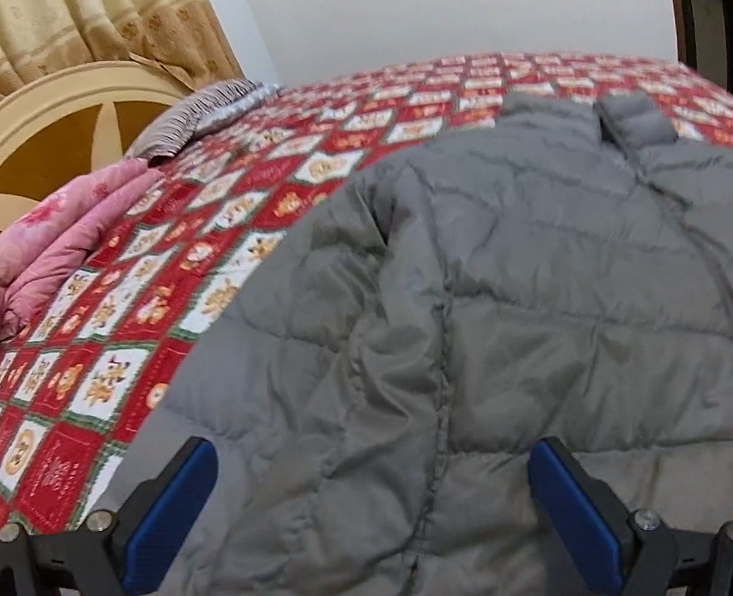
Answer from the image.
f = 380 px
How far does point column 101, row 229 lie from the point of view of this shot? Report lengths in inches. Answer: about 23.6 inches
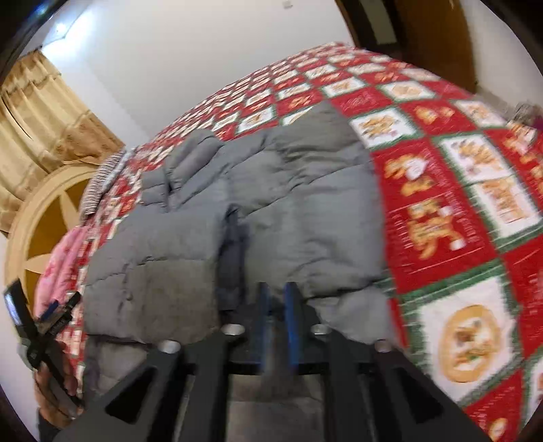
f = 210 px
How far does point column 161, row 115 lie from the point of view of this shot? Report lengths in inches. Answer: about 68.8 inches
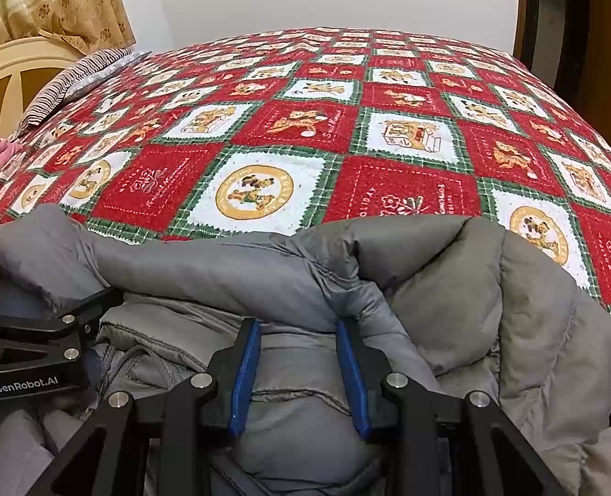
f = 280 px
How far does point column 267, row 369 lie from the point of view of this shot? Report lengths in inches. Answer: about 3.9 inches
